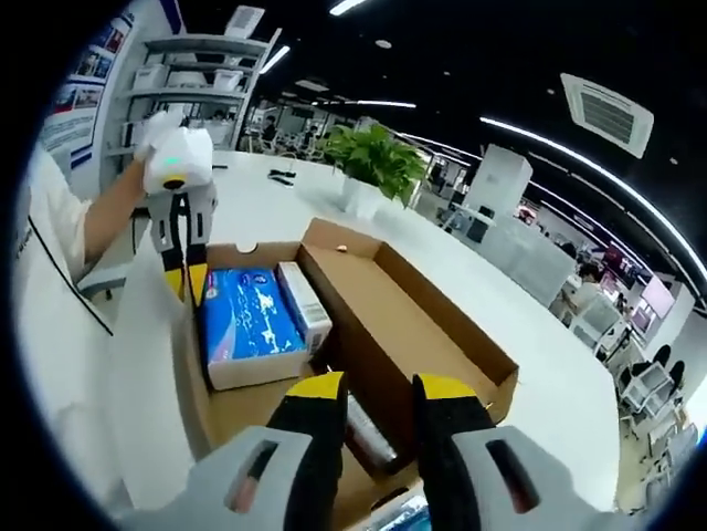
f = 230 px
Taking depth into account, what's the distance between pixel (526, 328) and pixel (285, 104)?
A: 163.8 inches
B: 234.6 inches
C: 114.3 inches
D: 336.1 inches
B
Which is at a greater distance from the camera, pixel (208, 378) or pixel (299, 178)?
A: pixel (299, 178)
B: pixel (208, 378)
A
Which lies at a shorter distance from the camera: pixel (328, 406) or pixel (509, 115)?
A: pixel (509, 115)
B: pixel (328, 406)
B
